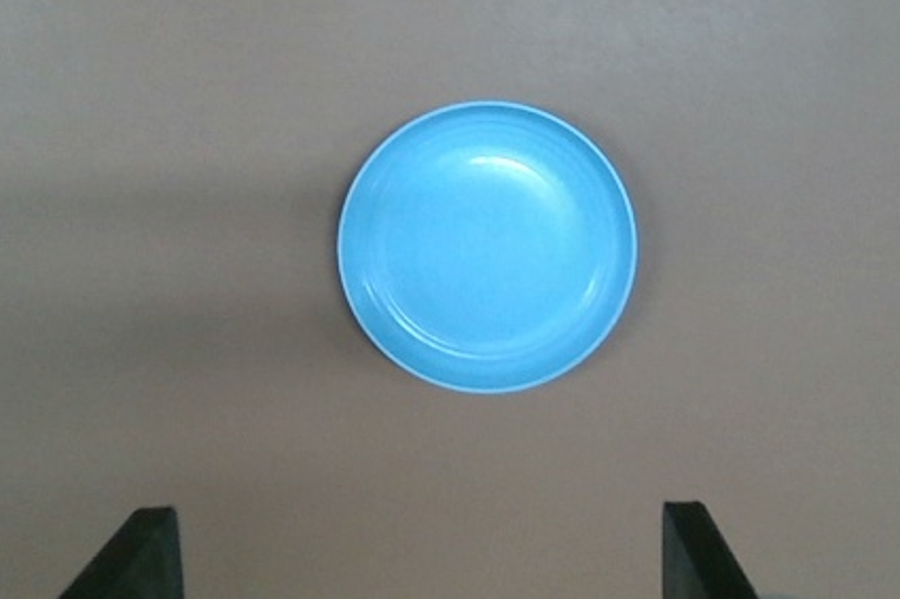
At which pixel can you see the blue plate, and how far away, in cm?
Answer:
<488, 246>, 56.6cm
